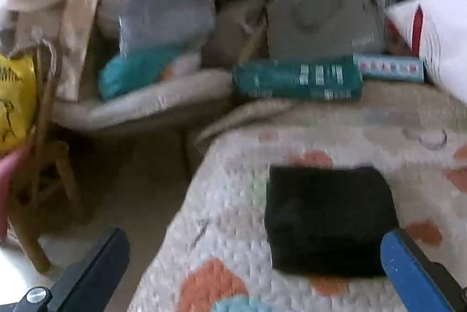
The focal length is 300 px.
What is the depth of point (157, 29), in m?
0.780
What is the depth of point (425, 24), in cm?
65.1
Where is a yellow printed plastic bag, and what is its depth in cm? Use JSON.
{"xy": [3, 114], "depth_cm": 59.9}
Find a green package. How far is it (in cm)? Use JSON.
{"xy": [325, 79], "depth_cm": 72.4}
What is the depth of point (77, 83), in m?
0.735
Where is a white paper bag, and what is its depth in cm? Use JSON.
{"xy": [465, 33], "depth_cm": 55.4}
